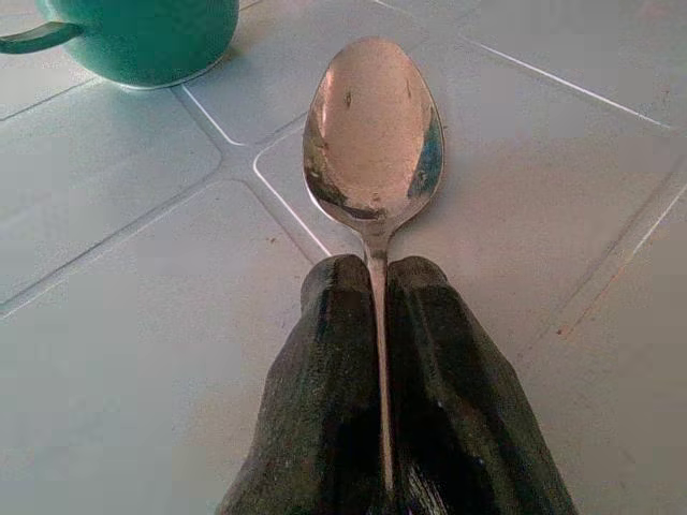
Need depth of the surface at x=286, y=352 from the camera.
Depth: 3.0 in.

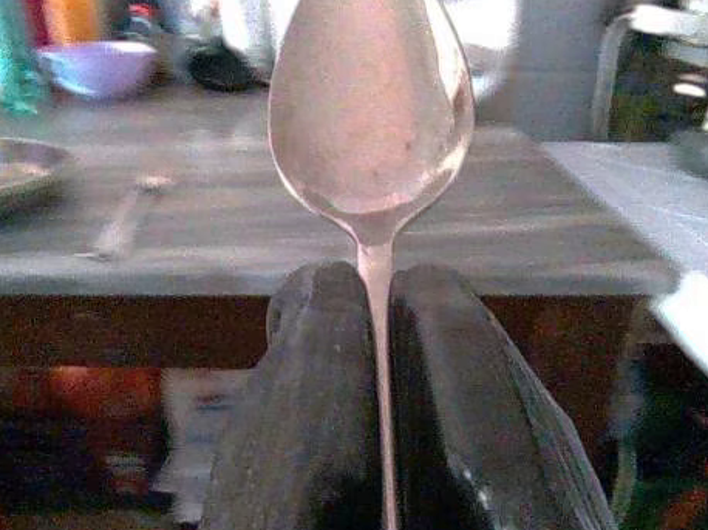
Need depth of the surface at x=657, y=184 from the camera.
Depth: 21.6 in.

